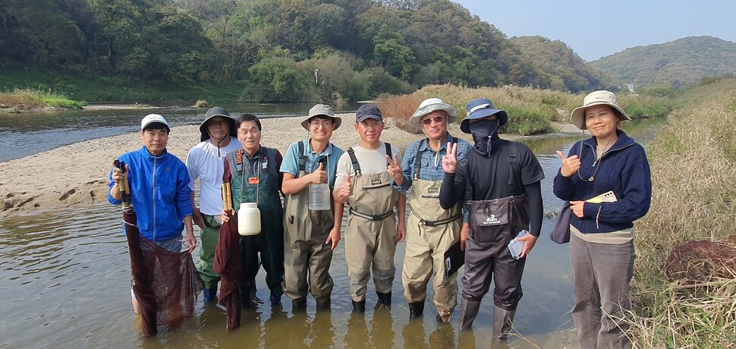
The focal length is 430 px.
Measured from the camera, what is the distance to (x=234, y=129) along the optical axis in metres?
4.48

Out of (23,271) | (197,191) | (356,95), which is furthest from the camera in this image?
(356,95)

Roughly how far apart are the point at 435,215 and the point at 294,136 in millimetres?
14366

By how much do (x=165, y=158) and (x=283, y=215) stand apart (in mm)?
1184

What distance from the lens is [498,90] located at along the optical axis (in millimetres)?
24953

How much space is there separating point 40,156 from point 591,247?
1493cm

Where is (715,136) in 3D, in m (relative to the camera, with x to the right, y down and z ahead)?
(6.31, -0.70, 7.85)

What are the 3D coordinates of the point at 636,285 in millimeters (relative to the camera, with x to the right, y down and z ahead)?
(2442, 1009, 3924)

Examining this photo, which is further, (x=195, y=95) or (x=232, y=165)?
(x=195, y=95)

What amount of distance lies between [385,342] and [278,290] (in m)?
1.28

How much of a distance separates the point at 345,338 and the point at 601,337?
2.17m

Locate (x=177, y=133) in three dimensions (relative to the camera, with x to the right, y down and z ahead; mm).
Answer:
(-8151, -1741, 18531)

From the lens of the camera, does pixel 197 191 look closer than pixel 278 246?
No

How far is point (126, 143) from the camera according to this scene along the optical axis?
50.6 ft

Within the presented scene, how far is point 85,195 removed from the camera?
8984mm

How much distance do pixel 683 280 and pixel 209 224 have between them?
159 inches

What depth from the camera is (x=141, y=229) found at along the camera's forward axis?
3.81 m

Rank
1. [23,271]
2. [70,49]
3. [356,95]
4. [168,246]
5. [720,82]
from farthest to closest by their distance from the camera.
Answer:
[356,95], [70,49], [720,82], [23,271], [168,246]

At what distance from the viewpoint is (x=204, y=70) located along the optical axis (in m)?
56.3

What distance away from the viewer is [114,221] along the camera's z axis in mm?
7594

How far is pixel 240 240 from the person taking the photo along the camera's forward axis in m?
4.21

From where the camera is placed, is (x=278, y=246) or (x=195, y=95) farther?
(x=195, y=95)

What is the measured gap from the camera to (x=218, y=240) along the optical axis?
4.24 meters
